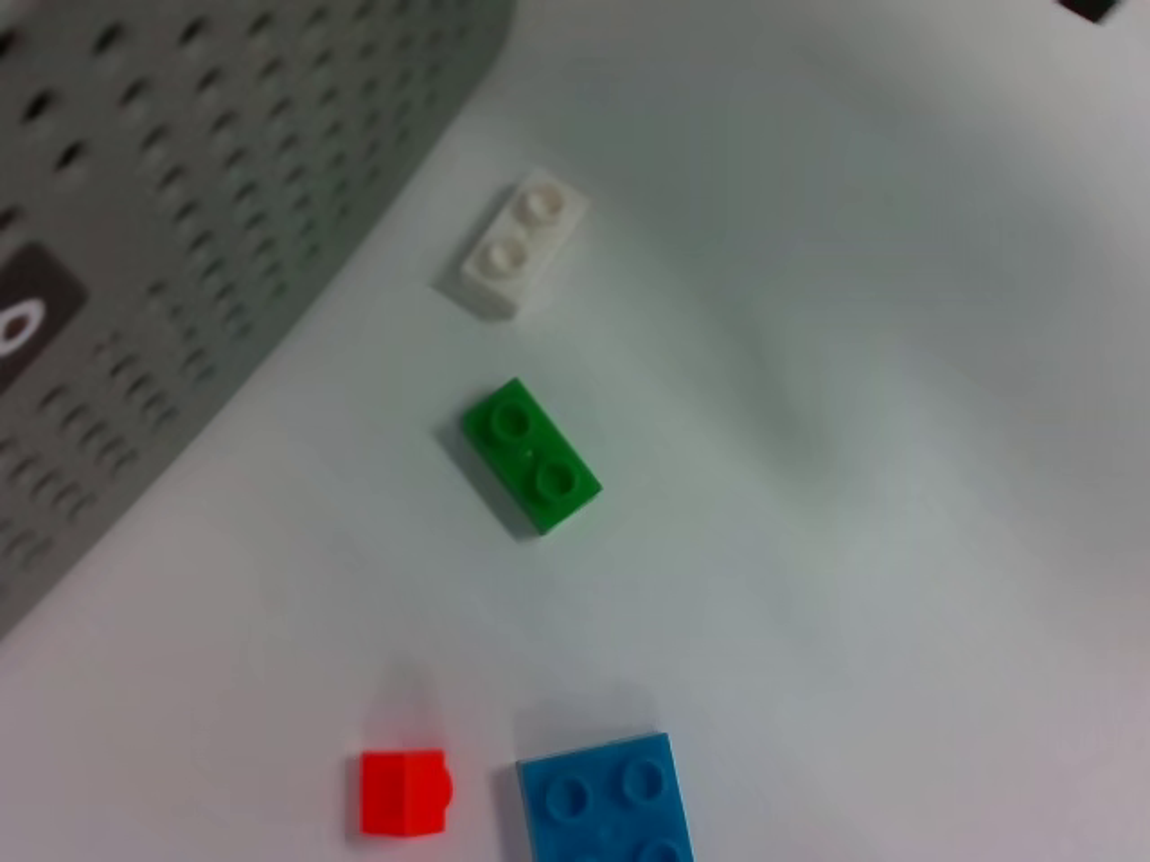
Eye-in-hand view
* **required jaw opening for the white block located at [529, 232]:** 0.6 in
* **required jaw opening for the small green block located at [509, 430]:** 0.6 in
* **the small green block located at [509, 430] measured length:** 1.2 in
* **longest side of the white block located at [529, 232]:** 1.3 in
* **the grey basket depth value:** 5.6 in
